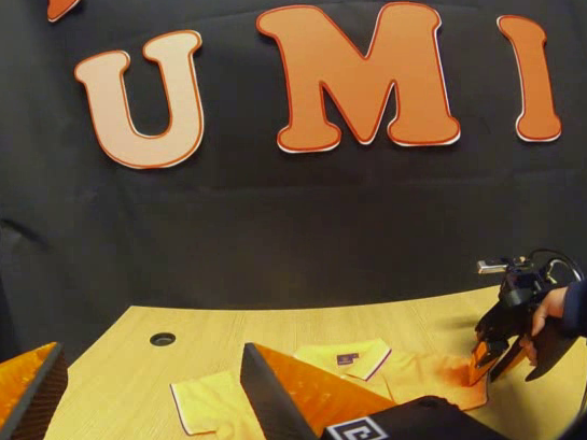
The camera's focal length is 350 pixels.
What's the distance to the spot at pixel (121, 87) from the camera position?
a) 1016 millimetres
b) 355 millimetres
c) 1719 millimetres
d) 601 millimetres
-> d
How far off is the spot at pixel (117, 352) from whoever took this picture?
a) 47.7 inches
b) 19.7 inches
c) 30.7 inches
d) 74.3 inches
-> b
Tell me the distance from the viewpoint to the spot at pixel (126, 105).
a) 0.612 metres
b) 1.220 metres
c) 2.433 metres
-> a
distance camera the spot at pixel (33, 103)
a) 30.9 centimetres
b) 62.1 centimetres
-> b
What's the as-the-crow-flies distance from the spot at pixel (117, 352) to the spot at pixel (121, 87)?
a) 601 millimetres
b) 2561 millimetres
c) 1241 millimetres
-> a
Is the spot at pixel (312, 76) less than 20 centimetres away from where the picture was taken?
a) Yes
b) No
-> b
